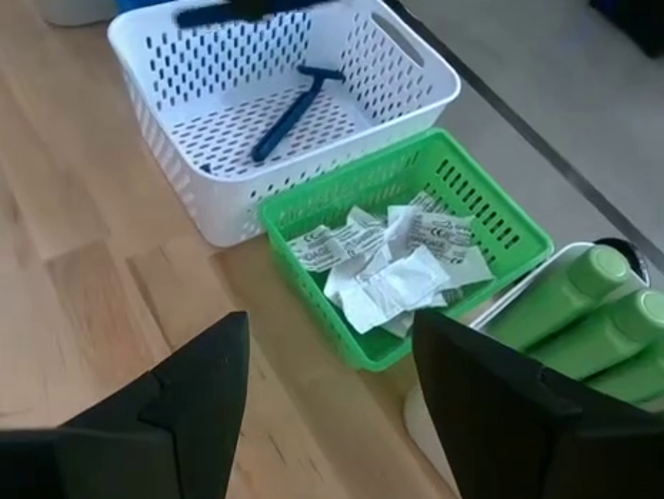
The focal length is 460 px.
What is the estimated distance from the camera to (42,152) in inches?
12.25

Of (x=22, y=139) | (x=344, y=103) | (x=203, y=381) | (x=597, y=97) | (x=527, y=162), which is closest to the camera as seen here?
(x=203, y=381)

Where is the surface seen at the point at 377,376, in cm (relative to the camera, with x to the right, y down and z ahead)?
(2.7, 7.8, 28.8)

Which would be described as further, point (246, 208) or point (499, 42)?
point (499, 42)

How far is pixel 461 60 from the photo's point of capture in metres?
2.017

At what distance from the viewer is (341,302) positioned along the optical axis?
264 millimetres

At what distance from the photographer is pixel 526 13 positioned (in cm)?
232.1

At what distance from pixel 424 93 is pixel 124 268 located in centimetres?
24.1

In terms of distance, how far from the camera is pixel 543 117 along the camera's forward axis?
6.371ft

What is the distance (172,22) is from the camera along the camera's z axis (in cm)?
29.6

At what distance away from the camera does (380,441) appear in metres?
0.269

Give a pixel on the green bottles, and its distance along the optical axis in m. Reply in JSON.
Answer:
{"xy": [600, 326], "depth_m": 0.247}

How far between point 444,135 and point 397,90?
61 mm

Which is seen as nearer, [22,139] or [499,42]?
[22,139]

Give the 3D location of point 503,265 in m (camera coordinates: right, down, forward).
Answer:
(0.115, 0.011, 0.322)

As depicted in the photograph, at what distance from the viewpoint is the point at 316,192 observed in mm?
283

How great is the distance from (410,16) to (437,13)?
5.68 inches

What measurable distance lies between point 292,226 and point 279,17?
174 mm
